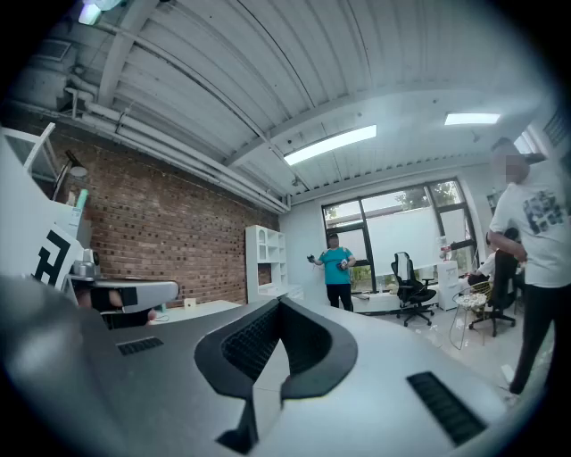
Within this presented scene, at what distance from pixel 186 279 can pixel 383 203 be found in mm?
3575

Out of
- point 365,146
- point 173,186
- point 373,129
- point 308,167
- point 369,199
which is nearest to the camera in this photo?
point 373,129

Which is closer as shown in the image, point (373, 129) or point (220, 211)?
point (373, 129)

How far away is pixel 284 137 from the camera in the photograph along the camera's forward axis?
1370 millimetres

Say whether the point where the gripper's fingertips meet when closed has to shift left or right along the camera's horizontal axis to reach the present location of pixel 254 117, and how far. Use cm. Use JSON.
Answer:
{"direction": "left", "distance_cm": 32.7}

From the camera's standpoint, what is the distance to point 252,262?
2060 millimetres

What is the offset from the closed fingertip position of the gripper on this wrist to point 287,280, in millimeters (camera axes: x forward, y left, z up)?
(2679, -84, -992)

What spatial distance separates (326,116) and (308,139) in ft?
1.654

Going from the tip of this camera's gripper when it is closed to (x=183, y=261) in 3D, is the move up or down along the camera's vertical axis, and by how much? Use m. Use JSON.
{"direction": "down", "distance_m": 0.298}

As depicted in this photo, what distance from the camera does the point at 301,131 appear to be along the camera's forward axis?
57.47 inches

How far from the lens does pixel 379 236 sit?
235.2 centimetres

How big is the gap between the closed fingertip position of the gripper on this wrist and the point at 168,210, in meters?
1.786

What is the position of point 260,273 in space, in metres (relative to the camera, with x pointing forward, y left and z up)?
(2.344, 0.433, -0.749)

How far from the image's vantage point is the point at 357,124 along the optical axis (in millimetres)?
1306

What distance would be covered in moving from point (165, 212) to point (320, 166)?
2.370 m

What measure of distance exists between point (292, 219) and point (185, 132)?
2565mm

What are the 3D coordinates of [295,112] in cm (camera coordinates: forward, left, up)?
(120.5, -13.0, 134.1)

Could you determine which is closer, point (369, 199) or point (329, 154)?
point (329, 154)

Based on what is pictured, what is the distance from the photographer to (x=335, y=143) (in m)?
1.251

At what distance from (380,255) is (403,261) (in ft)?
1.709

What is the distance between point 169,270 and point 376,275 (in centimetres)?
327.9

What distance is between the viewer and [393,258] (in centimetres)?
215.5

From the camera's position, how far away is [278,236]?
107.06 inches

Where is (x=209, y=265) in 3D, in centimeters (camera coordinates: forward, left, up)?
(163.1, 99.7, -44.6)

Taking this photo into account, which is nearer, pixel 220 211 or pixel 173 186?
pixel 173 186

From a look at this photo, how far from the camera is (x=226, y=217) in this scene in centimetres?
200.2

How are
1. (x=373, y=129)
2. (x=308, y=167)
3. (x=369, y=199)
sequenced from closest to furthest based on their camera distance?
1. (x=373, y=129)
2. (x=308, y=167)
3. (x=369, y=199)
